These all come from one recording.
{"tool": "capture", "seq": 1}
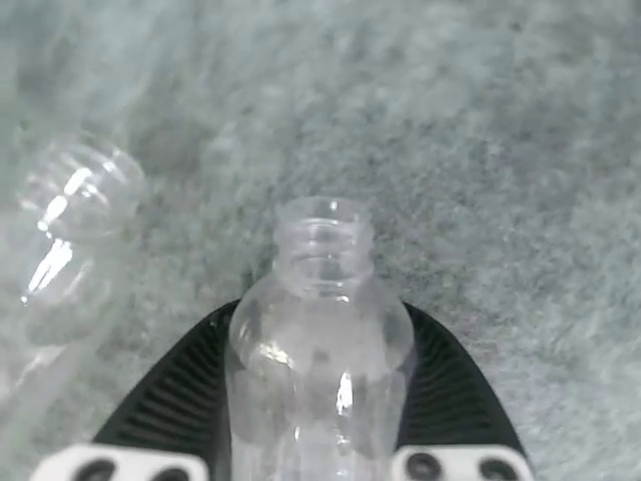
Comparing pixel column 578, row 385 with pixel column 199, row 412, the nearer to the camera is pixel column 199, row 412.
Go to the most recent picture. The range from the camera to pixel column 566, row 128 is 10.8 cm.
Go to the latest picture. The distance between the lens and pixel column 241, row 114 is 10.6 cm.
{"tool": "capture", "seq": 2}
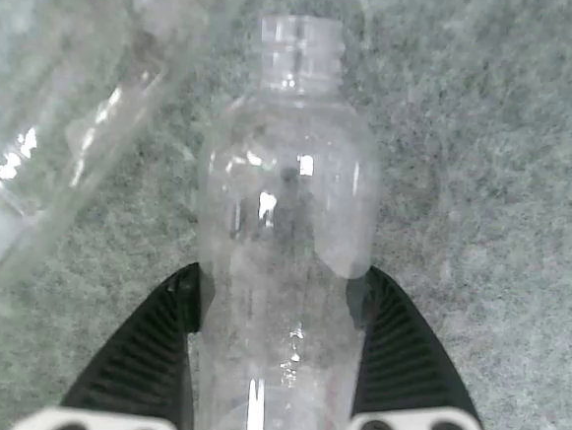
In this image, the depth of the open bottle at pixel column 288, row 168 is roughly 11.3 cm.
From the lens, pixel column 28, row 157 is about 11.8 cm away.
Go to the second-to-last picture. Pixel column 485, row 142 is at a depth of 11.0 cm.
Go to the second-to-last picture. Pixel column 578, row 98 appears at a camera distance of 10.6 cm.
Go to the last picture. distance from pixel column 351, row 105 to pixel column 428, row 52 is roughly 2.5 cm
